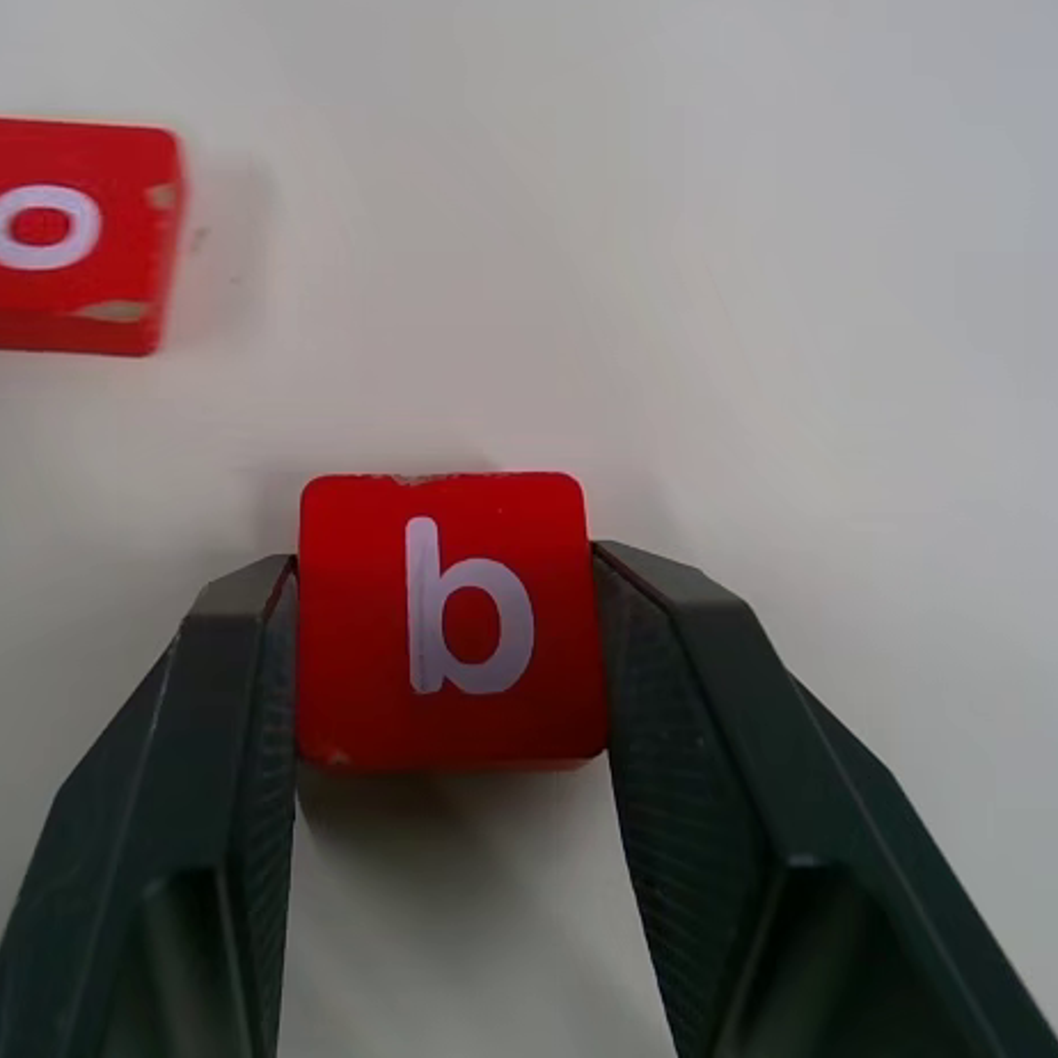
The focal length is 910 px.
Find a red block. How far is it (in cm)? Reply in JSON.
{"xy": [40, 250], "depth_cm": 11.2}
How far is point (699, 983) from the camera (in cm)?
6.7
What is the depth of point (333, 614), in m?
0.094
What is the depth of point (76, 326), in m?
0.112
